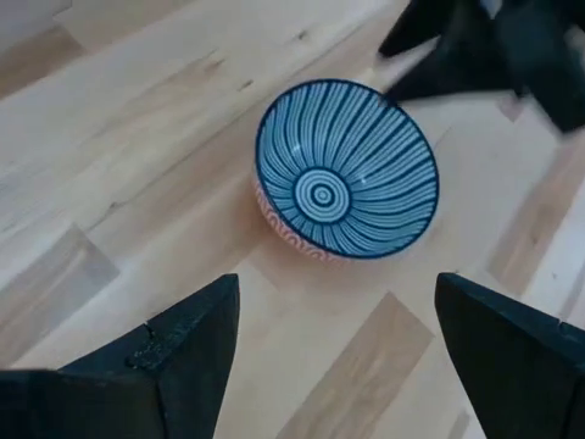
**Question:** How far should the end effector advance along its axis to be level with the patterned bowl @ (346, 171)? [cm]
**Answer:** 19.4 cm.

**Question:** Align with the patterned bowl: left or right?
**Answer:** Right.

